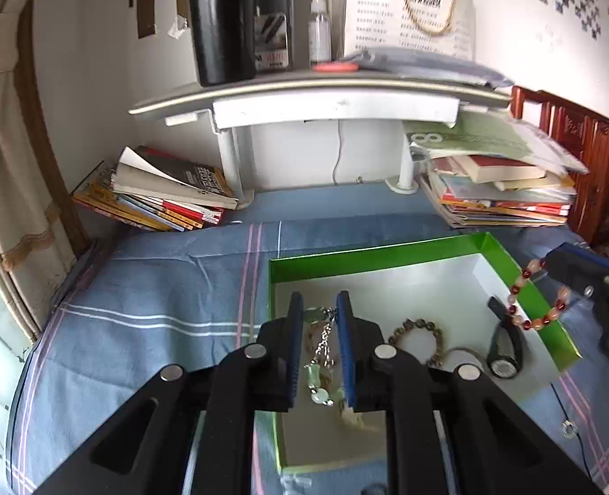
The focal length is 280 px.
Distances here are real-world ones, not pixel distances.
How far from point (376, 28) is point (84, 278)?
0.630 metres

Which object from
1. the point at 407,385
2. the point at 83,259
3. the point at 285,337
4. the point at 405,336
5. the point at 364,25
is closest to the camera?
the point at 407,385

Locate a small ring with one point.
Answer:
[569, 427]

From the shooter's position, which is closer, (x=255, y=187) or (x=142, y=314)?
(x=142, y=314)

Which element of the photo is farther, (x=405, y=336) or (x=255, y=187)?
(x=255, y=187)

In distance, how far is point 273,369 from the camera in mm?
75

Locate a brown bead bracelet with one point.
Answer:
(415, 337)

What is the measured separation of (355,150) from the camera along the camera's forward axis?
54.9cm

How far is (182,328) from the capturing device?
11.87 inches

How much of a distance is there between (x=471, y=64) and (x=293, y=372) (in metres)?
0.390

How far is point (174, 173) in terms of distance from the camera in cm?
43.7

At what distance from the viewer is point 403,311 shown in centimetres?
30.2

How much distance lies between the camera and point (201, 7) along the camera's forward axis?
0.597ft

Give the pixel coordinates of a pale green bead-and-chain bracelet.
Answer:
(323, 374)

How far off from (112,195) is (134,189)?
10.7cm

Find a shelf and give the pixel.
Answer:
[318, 97]

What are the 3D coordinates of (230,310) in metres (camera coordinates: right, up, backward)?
(-0.091, -0.078, -0.325)

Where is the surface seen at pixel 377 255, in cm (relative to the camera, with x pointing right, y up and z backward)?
(7.9, -0.9, -29.1)

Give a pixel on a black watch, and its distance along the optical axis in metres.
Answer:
(502, 348), 0.238 metres

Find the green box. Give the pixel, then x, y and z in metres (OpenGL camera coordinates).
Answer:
[380, 253], at (0.082, -0.007, -0.290)

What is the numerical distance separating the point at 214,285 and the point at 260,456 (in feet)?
0.758

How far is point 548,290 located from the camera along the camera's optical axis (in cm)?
28.1

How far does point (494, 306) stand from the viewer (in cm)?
27.4
